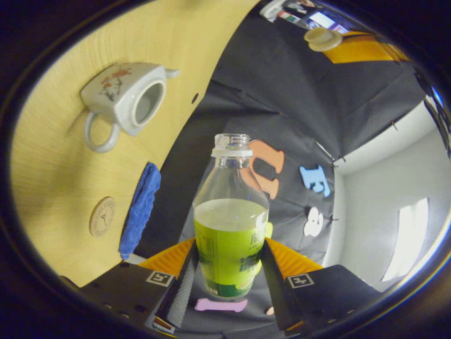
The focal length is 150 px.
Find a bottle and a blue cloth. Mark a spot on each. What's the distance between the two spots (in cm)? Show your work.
Bottle: pixel (230, 205), depth: about 10.0 cm
Blue cloth: pixel (141, 207), depth: about 40.2 cm
Gap across the image: about 31.5 cm
Depth gap = 40.2 - 10.0 = 30.2 cm
Total distance = sqrt(gap across the image^2 + depth gap^2) = sqrt(31.5^2 + 30.2^2) = 43.6 cm
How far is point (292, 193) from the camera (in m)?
0.947
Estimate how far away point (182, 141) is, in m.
0.684
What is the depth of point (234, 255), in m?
0.098
